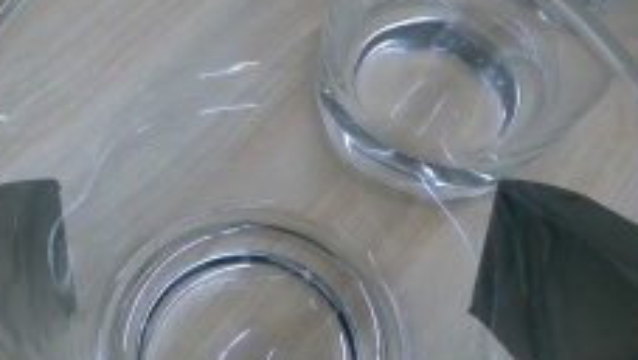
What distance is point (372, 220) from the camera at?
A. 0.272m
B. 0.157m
B.
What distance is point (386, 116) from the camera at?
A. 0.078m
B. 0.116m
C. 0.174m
C.
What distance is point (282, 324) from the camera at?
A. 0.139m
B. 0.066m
A.
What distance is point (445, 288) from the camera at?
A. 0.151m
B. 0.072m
A.
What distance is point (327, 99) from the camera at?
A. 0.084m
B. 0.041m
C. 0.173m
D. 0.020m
C.
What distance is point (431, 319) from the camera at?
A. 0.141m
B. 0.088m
A.
